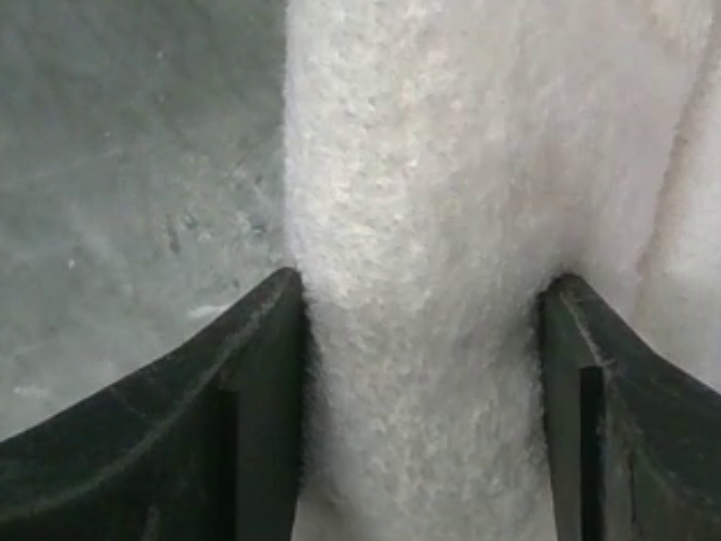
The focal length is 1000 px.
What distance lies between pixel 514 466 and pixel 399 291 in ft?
0.109

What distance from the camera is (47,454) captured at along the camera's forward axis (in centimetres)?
8.4

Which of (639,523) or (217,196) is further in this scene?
(217,196)

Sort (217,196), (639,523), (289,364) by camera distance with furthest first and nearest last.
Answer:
(217,196) > (289,364) > (639,523)

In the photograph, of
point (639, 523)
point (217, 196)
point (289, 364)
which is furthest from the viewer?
point (217, 196)

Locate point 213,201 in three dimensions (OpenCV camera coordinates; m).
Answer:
(-0.028, -0.014, 0.194)

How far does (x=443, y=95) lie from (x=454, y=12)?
0.035 feet

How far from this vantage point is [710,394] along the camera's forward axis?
92 millimetres

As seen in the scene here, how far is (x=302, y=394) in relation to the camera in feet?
0.466

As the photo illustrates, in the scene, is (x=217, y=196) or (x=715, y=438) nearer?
(x=715, y=438)

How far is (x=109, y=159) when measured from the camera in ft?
0.660

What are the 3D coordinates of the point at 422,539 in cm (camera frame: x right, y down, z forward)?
(0.9, 3.8, 14.8)

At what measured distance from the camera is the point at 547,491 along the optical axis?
0.494ft

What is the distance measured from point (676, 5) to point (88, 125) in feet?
0.391

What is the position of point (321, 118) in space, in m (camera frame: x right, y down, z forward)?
(-0.005, -0.021, 0.134)

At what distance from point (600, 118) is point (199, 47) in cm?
8.7

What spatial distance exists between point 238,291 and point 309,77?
0.224 feet

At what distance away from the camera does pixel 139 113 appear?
0.197m

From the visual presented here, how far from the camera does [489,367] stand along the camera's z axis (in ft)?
0.462

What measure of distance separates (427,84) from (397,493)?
0.058 meters

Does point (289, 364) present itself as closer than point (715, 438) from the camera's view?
No

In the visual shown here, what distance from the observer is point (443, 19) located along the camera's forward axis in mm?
126

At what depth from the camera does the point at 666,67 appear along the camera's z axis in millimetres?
136
